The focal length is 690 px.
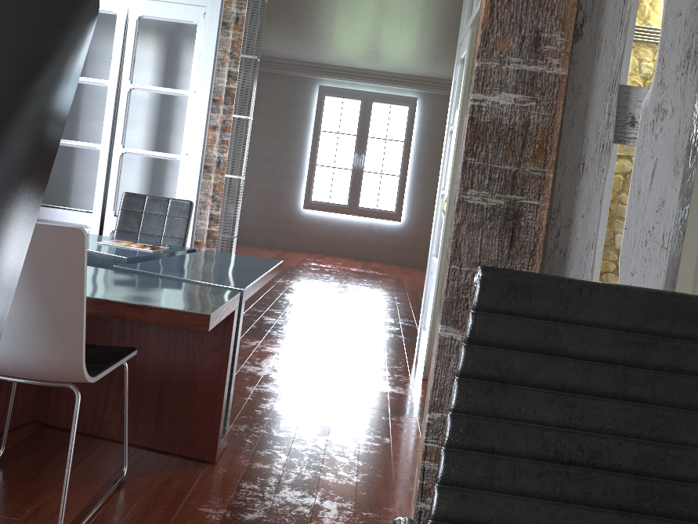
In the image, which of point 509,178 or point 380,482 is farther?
point 380,482

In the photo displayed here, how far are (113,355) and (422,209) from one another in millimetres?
9058

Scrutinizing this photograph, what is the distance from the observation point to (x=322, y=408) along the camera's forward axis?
3.56 m

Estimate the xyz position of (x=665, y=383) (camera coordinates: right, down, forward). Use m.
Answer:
(0.48, 0.18, 1.06)

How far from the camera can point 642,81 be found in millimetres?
4741

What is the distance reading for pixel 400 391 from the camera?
13.3ft

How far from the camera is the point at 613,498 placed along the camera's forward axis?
103 cm

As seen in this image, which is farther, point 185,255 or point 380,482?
point 185,255

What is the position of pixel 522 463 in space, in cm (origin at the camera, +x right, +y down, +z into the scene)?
(25, 29, 104)

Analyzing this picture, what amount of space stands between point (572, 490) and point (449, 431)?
192 mm

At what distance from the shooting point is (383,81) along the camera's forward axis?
427 inches

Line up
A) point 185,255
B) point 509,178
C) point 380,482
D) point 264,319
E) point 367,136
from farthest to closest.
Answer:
point 367,136
point 264,319
point 185,255
point 380,482
point 509,178

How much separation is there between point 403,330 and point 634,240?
177 inches

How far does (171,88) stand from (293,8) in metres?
3.08

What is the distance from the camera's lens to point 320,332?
5332mm

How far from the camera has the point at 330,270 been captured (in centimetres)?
925

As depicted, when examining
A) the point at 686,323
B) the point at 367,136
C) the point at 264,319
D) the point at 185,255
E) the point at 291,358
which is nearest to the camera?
the point at 686,323

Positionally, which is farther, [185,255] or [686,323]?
[185,255]

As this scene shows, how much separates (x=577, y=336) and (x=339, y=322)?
189 inches

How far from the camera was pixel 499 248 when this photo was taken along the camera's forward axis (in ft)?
4.46

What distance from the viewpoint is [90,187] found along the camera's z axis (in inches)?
197

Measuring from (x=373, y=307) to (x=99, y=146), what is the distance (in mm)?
3145

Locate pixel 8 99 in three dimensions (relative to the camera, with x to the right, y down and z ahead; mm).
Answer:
(-158, -75, 316)
